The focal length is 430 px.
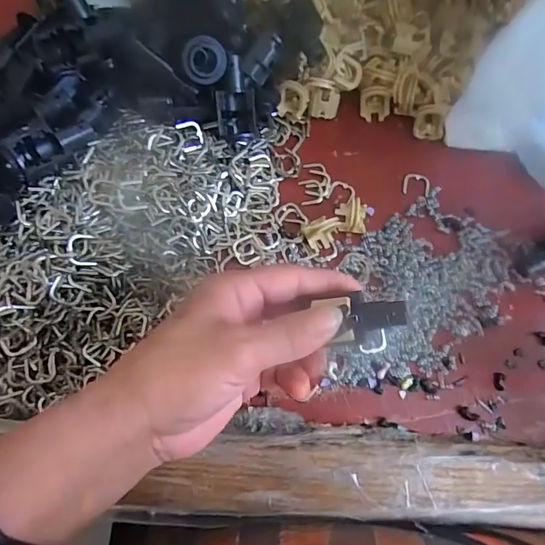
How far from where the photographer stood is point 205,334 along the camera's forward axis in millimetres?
174

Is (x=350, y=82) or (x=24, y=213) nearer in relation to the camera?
(x=24, y=213)

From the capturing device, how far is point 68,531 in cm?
17.3

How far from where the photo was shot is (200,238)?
0.955ft

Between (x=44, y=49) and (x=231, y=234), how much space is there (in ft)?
0.54

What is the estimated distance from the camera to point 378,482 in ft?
0.82

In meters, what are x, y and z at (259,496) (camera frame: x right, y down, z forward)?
(-0.007, 0.128, 0.246)

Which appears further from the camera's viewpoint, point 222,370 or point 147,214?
point 147,214

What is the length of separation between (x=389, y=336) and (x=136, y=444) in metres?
0.17

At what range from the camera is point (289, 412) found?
27.2 cm

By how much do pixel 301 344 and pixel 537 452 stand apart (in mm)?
178

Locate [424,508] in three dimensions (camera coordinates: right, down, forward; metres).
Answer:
(0.086, 0.134, 0.245)

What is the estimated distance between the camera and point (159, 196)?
0.919ft

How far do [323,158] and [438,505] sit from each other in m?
0.24

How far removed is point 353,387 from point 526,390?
0.366 feet

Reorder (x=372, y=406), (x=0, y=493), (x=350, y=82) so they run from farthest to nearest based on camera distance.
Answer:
(x=350, y=82) → (x=372, y=406) → (x=0, y=493)

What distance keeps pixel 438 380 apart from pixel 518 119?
0.16 meters

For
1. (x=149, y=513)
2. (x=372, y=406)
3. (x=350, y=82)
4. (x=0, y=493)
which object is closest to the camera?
(x=0, y=493)

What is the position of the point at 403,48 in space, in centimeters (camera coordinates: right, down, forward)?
(9.5, -16.3, 31.4)

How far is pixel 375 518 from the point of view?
0.25 metres

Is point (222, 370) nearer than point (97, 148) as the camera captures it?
Yes

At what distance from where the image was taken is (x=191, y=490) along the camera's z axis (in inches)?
9.84

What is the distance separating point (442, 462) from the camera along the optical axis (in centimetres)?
25.4
